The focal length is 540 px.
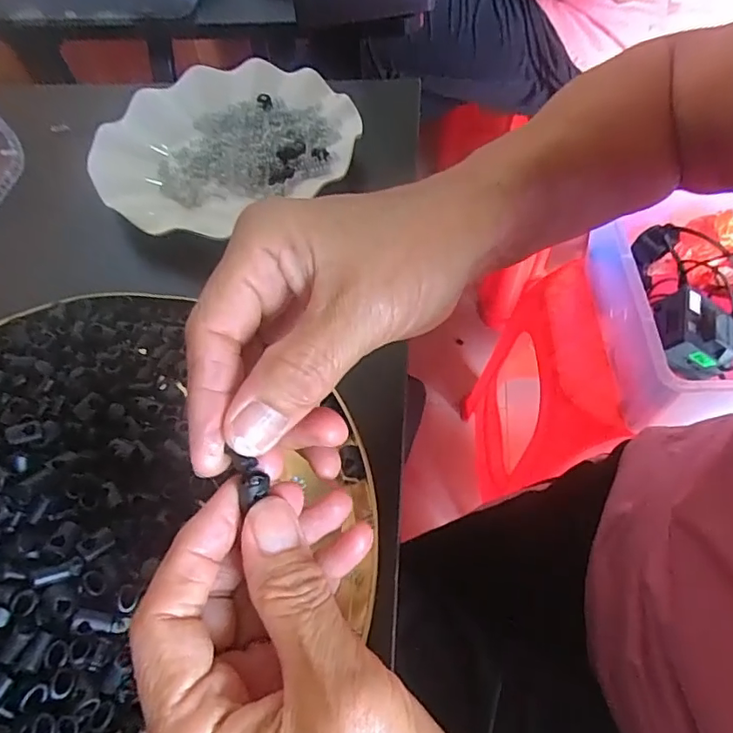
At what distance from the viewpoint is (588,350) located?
0.616 m

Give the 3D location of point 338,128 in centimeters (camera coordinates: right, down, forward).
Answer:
(-2.0, -17.0, 39.1)

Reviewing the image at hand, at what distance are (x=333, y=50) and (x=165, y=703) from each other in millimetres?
590

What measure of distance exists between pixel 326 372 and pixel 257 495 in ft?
0.150

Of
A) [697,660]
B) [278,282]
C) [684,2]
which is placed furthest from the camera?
[684,2]

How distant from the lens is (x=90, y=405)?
27.2 cm

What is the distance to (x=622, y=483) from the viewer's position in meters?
0.398

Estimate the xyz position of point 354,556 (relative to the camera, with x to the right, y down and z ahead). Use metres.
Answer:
(-0.004, 0.068, 0.192)

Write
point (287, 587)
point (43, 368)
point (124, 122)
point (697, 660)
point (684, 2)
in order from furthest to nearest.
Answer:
1. point (684, 2)
2. point (124, 122)
3. point (43, 368)
4. point (697, 660)
5. point (287, 587)

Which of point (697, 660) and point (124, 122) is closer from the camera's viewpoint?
point (697, 660)

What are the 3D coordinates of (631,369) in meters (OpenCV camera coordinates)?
(0.291, 0.003, 0.592)

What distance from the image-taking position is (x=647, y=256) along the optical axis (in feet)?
2.111

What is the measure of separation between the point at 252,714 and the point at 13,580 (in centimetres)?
13.8

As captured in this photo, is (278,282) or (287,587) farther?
(278,282)

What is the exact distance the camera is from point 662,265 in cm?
66.7

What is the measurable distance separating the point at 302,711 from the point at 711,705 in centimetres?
21.5

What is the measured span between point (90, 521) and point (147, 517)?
0.94 inches

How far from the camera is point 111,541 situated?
240 millimetres

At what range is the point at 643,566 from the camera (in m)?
0.308

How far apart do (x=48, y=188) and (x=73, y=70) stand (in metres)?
0.255

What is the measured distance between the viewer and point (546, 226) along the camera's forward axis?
263 mm

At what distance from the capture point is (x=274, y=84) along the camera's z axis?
427 millimetres
